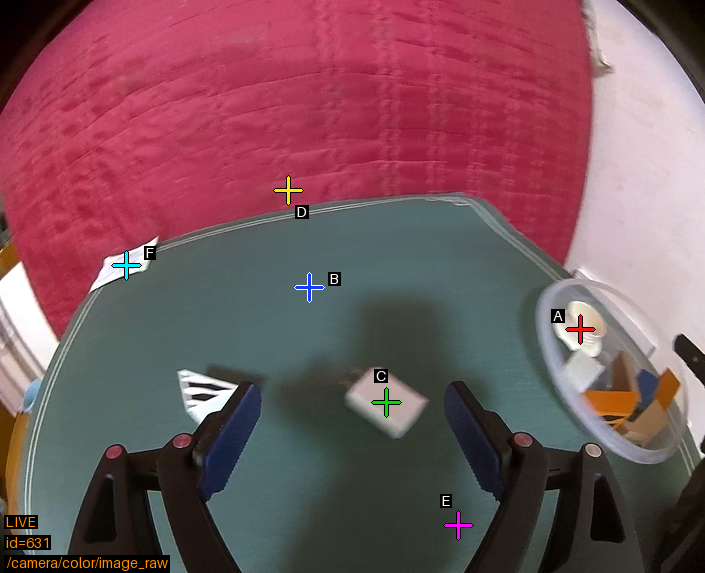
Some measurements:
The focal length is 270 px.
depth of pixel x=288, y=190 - 452mm.
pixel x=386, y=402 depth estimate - 163mm.
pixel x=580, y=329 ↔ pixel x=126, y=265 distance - 661mm.
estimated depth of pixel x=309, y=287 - 289mm.
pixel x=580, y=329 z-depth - 192mm.
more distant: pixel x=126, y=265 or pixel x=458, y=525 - Pixel x=126, y=265.
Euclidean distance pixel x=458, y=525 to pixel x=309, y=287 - 257mm.
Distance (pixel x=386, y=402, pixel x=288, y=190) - 422mm.
